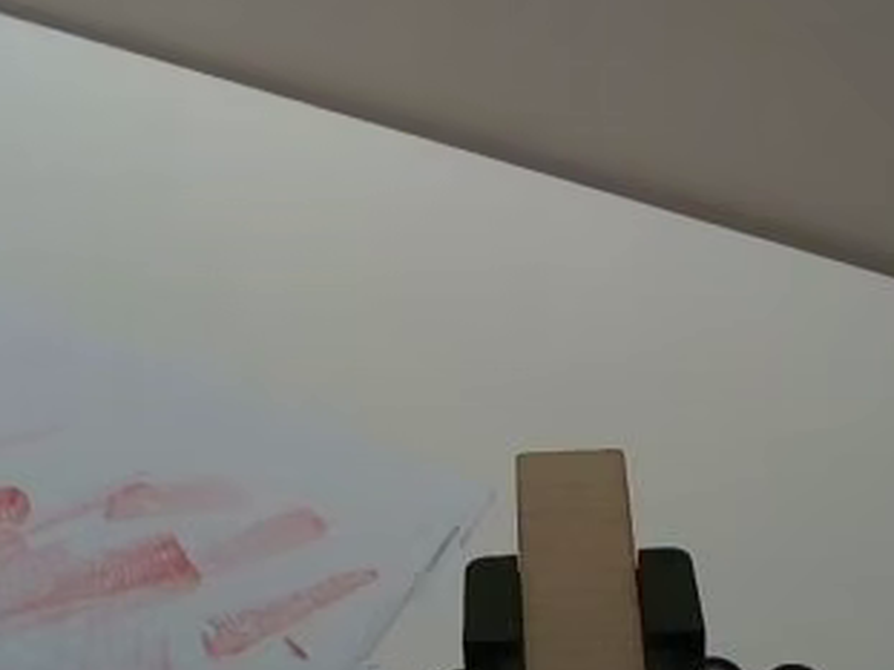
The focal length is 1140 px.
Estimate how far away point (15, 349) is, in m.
0.331
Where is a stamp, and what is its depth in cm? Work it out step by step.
Position in the image: (576, 622)
Edge pixels: (522, 627), (643, 619)
Span in the image = √((643 − 522)² + (627 − 619)²) = 121 px
Real span ≈ 1.7 cm
Distance from the camera = focal length × real span ÷ span in the image = 1140 × 1.7 ÷ 121 = 16.0 cm
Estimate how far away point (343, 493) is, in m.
0.298
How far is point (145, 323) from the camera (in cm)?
34.6
